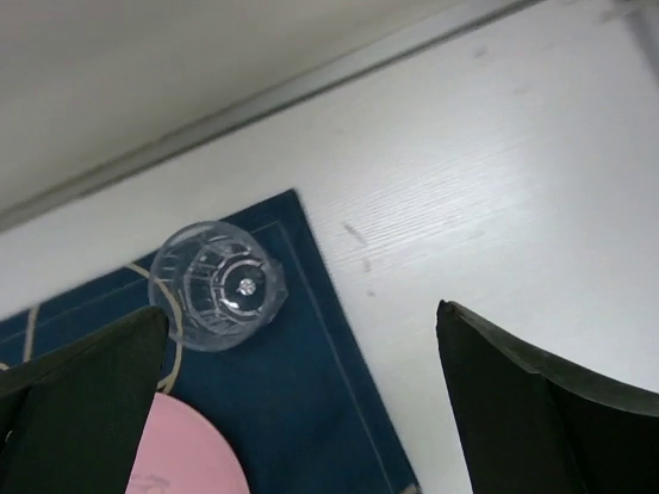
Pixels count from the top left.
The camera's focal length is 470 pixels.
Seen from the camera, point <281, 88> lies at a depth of 39 cm.
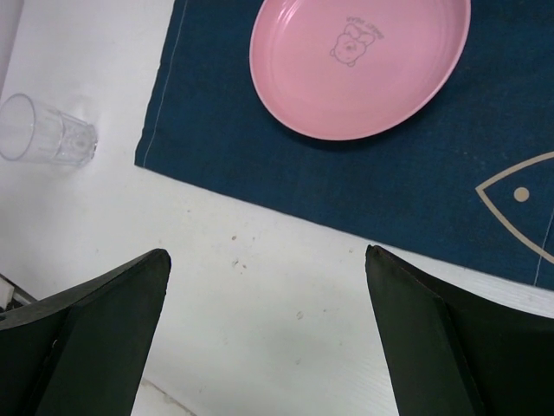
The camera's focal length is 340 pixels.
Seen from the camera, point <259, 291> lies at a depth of 36 cm.
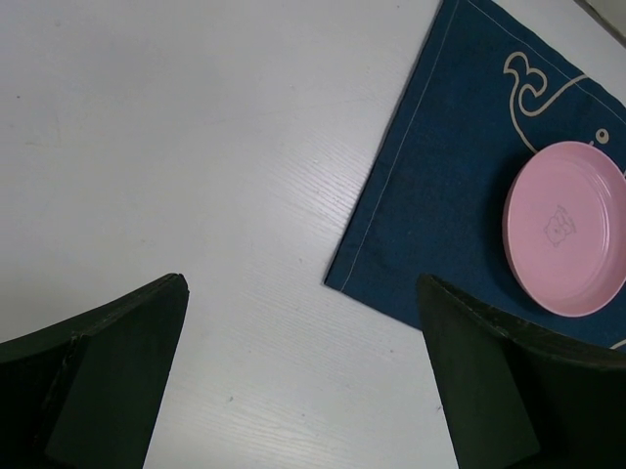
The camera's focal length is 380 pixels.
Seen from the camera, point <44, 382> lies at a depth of 7 cm.
